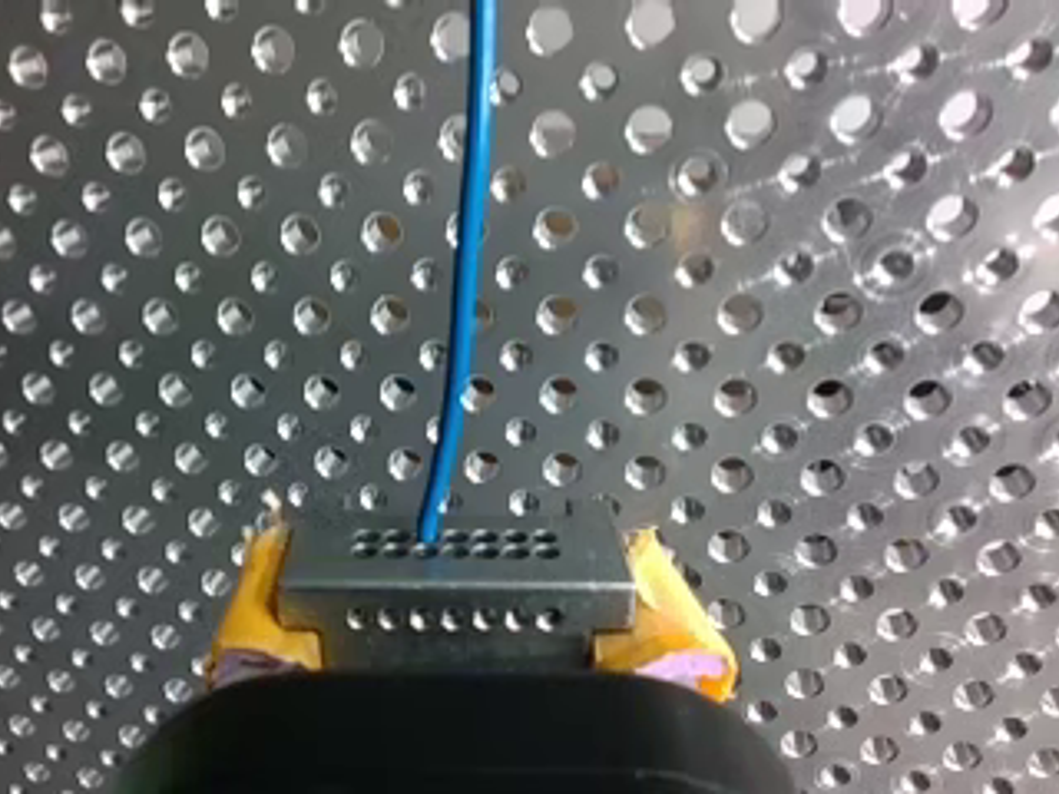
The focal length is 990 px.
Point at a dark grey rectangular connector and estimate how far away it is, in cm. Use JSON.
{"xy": [491, 600], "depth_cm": 11.7}
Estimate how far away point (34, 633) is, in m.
0.31
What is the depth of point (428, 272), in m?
0.23
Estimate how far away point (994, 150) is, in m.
0.20
